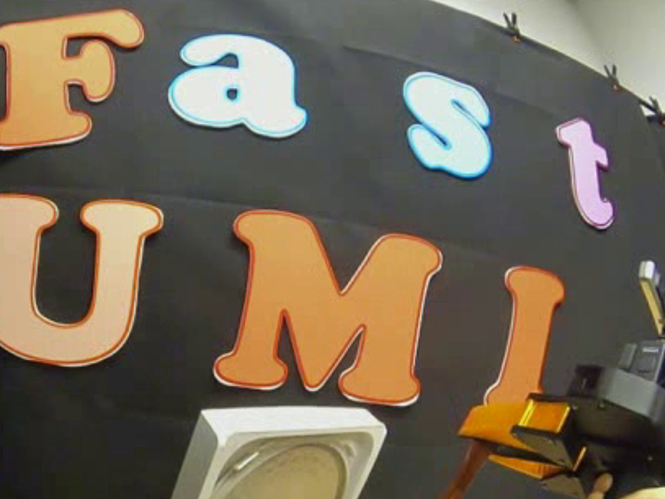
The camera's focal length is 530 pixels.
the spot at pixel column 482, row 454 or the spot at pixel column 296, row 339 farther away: the spot at pixel column 296, row 339
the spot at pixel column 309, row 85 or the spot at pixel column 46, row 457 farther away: the spot at pixel column 309, row 85
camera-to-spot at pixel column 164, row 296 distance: 773 mm
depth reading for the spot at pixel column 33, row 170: 744 mm
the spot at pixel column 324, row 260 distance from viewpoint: 851 mm
